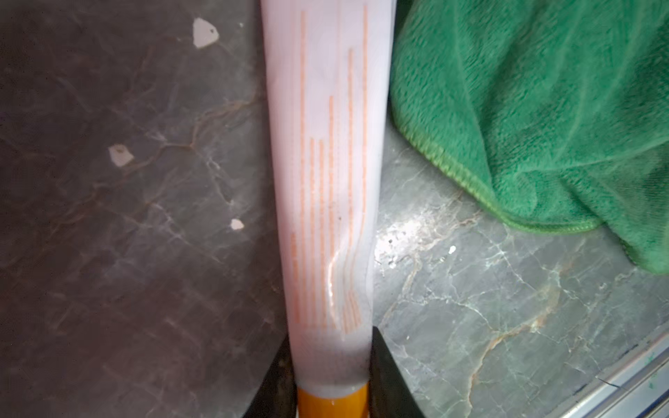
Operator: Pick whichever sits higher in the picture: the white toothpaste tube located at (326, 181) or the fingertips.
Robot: The white toothpaste tube located at (326, 181)
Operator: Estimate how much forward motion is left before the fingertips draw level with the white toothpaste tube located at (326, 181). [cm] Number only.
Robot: 0.9
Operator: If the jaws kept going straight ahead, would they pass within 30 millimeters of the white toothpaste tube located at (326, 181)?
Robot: No
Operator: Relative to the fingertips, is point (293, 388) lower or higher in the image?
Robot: Lower
